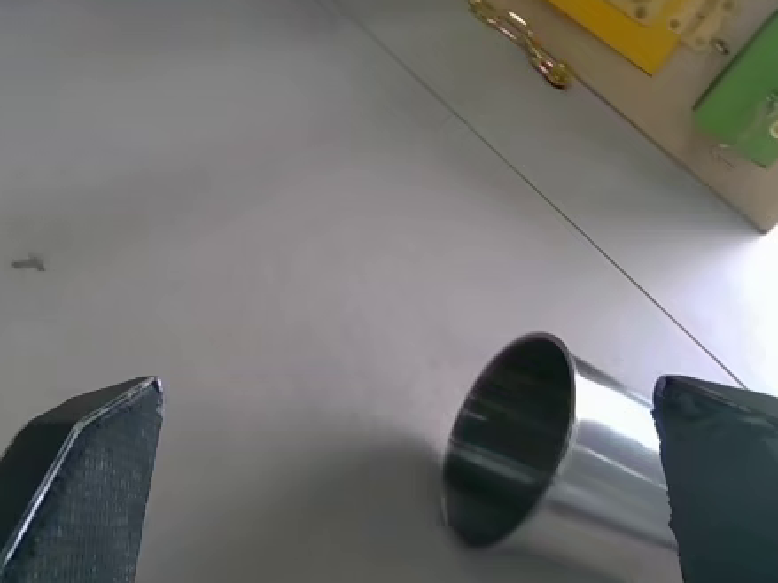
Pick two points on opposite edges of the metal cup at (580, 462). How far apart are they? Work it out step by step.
Physical size ~ 4.7 cm
Opposite edges: (557, 558), (603, 374)
Size in pixels = sqrt((603 - 557)**2 + (558 - 374)**2) = 190 px
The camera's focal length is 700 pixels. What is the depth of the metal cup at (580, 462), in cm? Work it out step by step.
Distance from the camera = focal length * physical size / size in pixels = 700 * 4.7 / 190 = 17.3 cm
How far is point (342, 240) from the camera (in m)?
0.244
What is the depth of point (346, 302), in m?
0.228
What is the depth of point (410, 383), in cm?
21.8
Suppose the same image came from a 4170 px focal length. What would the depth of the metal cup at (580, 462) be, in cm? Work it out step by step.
Distance from the camera = focal length * physical size / size in pixels = 4170 * 4.7 / 190 = 103.2 cm
